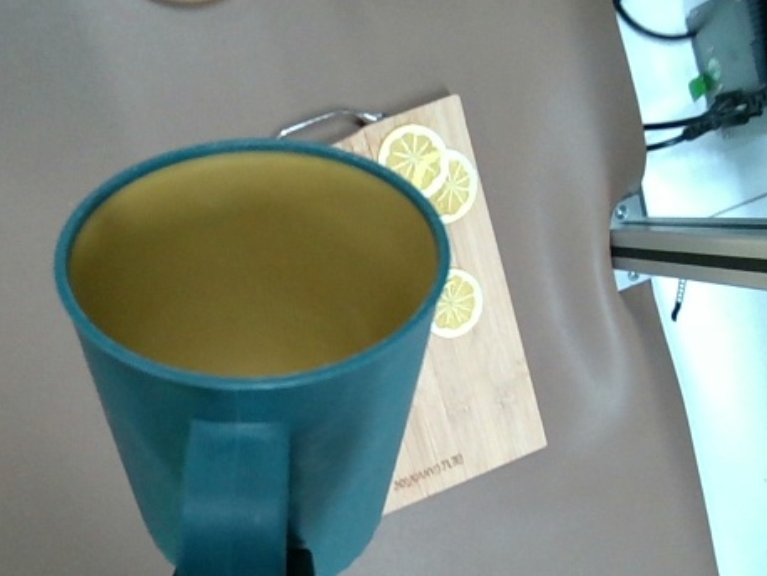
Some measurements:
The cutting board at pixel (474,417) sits 59.3cm from the camera.
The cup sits 18.4cm from the camera.
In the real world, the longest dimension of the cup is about 10.7cm.
